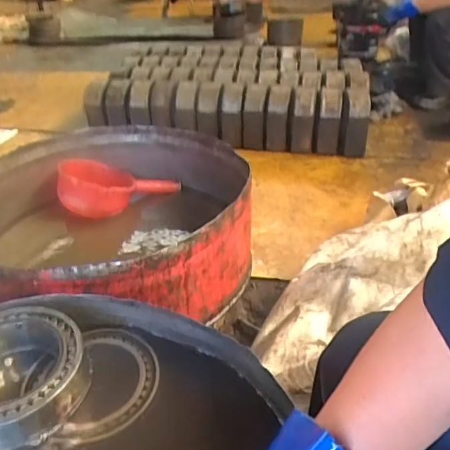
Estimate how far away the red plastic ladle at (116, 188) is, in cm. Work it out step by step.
Opposite edges: (59, 162), (177, 191)
Physical size ≈ 29.8 cm
Apparent size = √((177 - 59)² + (191 - 162)²) = 122 px
Focal length ≈ 480 px
Depth = focal length · physical size / apparent size = 480 · 29.8 / 122 = 117.2 cm
